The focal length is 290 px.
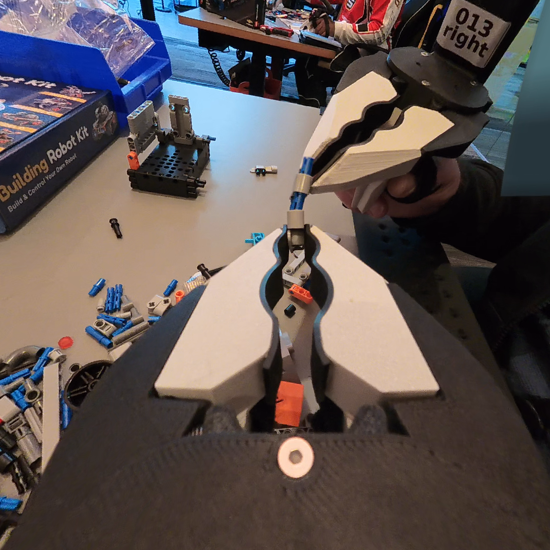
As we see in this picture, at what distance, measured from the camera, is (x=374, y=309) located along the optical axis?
8.4cm

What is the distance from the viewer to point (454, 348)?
7.1 centimetres

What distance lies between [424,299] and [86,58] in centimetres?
48.1

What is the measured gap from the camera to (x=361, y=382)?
0.214 feet

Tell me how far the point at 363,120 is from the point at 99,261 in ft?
0.82

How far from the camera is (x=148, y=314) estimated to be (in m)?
0.24

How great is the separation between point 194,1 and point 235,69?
4.00 meters

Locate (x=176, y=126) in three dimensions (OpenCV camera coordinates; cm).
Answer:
(-12.2, -18.9, 36.1)

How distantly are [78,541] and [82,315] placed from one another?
22.6 centimetres

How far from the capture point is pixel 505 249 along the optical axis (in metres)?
0.31

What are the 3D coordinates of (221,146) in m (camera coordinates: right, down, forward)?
(-0.081, -0.199, 0.438)

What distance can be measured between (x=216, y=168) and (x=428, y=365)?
38.8 cm

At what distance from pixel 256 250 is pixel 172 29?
199.03 inches

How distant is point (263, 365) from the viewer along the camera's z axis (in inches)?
2.81

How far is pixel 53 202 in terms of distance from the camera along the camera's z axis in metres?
0.32

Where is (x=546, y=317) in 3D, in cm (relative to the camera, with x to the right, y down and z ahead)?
(22.5, 3.5, 22.2)

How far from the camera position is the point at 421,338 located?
0.243 feet

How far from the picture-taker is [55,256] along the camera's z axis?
0.27 metres
